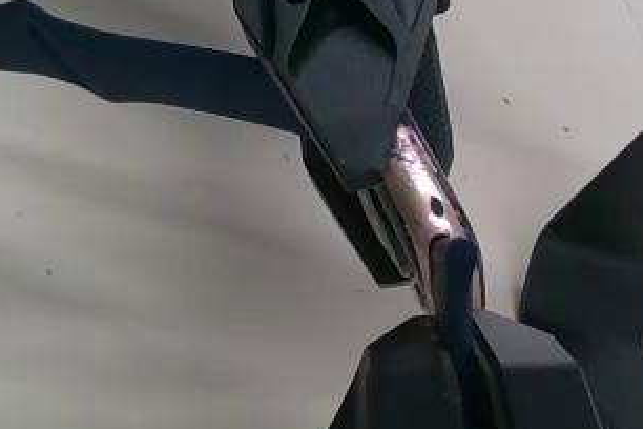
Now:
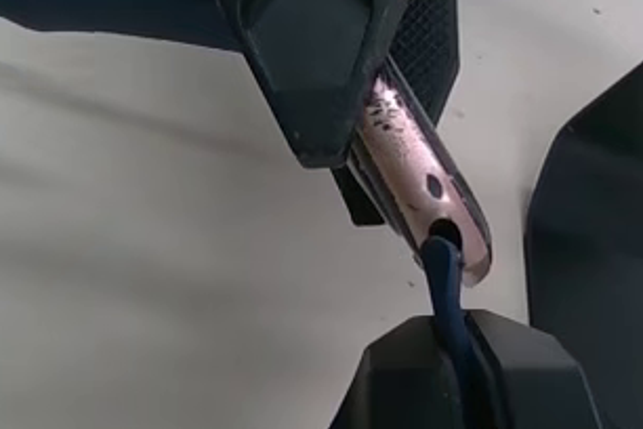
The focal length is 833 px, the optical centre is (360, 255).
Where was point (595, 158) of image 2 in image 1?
[575, 254]
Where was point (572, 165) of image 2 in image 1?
[555, 261]
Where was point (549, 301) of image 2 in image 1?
hidden
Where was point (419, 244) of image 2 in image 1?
on the gripper
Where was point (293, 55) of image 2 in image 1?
moved
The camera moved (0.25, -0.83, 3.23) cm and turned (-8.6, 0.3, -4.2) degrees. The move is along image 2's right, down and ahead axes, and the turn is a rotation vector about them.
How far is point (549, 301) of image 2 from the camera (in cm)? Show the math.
Match in image 1: hidden, so can't triangulate
Depth ≈ 23.0 cm
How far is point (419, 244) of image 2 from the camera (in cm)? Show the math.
Match in image 1: it moves with the camera, so can't triangulate
Depth ≈ 9.8 cm
